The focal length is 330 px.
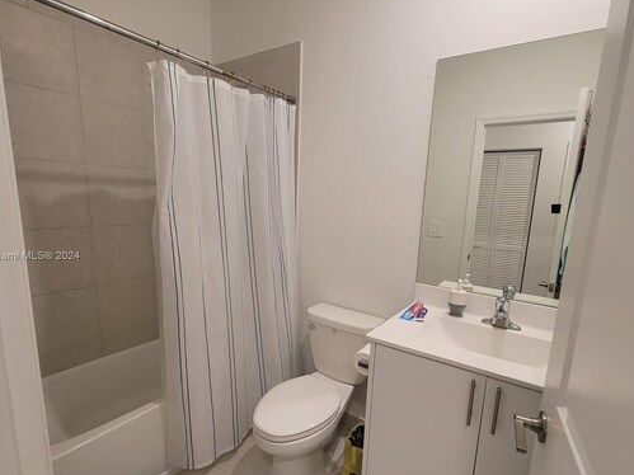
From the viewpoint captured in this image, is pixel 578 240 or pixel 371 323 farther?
pixel 371 323

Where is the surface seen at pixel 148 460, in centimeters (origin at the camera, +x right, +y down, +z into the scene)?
(-74, 99, 141)

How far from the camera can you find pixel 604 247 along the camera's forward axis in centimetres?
51

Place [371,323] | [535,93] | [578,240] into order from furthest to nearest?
[371,323] > [535,93] > [578,240]

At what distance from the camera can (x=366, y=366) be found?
1.42 meters

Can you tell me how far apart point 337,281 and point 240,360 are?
2.16ft

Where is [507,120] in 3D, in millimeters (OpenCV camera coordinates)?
(770, -467, 1339)

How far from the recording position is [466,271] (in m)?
1.46

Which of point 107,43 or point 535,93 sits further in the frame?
point 107,43

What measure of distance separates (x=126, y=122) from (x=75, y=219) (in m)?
0.60

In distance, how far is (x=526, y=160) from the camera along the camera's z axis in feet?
4.30

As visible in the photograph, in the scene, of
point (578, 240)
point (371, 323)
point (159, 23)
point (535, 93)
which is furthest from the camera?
point (159, 23)

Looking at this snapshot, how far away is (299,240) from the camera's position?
1.99 meters

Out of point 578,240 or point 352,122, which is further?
point 352,122

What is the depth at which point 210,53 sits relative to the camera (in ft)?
7.43

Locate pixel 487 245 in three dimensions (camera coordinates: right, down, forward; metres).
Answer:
(0.74, 0.04, 1.40)

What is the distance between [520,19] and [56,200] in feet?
7.16

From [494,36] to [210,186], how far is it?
4.28 ft

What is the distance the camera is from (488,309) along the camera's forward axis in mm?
1390

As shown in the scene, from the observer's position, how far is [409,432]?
42.7 inches

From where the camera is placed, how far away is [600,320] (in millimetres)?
487

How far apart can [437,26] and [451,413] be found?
1527mm

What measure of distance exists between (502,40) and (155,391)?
8.14 feet
